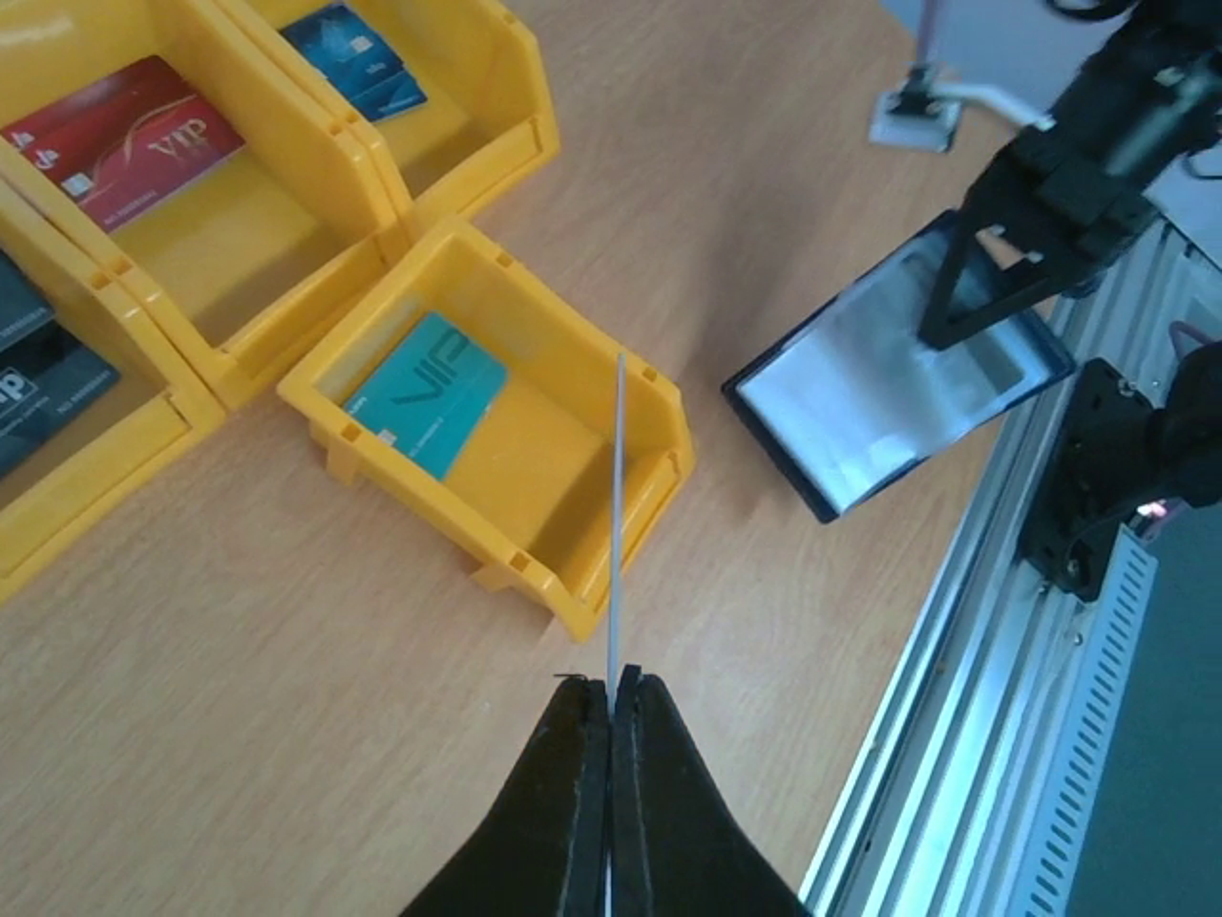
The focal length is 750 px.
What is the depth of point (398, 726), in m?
0.35
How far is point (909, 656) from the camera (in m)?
0.47
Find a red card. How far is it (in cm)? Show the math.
Pixel: (128, 138)
Edges: (91, 86), (162, 199)
Span in the image = sqrt((162 - 91)**2 + (199 - 86)**2) = 133 px
Real span ~ 6.6 cm
Distance from the camera = focal length * real span / span in the image = 750 * 6.6 / 133 = 37.2 cm
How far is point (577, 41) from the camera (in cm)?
50.7
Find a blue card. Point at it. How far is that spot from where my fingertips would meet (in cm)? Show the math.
Where the fingertips would meet: at (610, 718), depth ~ 9.5 cm
Blue card: at (426, 400), depth ~ 39.6 cm
Forward = object depth - fingertip depth = 39.6 - 9.5 = 30.1 cm
Right of the fingertips ~ -9.5 cm
Down from the fingertips ~ -6.2 cm
Total distance = sqrt(forward**2 + right**2 + down**2) = sqrt(30.1**2 + (-9.5)**2 + (-6.2)**2) = 32.2 cm
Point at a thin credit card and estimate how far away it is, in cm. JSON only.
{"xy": [333, 37], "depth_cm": 43.2}
